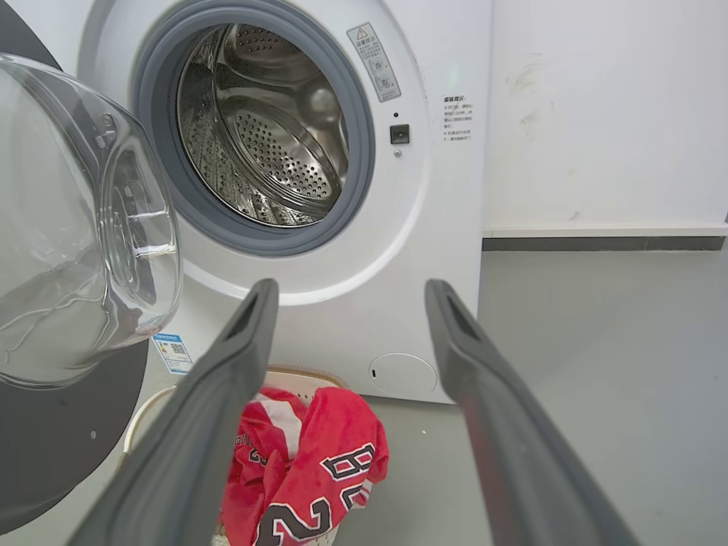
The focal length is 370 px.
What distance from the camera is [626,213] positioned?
1014 millimetres

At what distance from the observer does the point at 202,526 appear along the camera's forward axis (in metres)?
0.062

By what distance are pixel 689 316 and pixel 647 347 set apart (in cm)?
16.1

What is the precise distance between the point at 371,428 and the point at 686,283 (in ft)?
3.023

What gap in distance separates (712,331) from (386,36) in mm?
879

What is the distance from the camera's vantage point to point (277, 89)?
799mm

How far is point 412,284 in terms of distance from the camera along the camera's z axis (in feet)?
1.734

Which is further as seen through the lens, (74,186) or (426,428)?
(426,428)

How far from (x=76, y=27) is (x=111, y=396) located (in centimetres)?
44.8

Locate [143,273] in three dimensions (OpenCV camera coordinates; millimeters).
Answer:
(-206, 0, 335)

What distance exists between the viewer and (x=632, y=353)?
2.462 ft

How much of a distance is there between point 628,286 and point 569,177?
30.9 cm

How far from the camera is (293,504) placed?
1.241ft

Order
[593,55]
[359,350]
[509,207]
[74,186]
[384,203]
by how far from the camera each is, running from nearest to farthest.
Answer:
1. [74,186]
2. [384,203]
3. [359,350]
4. [593,55]
5. [509,207]

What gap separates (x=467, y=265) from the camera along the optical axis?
0.497 meters

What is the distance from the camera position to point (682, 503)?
0.512 m

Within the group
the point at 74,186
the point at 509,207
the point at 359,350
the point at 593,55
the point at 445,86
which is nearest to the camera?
the point at 74,186

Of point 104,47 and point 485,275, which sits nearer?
point 104,47

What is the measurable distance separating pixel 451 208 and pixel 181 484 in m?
0.436

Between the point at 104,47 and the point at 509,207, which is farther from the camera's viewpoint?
the point at 509,207

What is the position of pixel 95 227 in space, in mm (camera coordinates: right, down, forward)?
(-227, -39, 299)

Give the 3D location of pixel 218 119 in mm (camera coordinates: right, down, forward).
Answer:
(-343, -361, 848)

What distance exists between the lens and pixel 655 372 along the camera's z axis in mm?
707
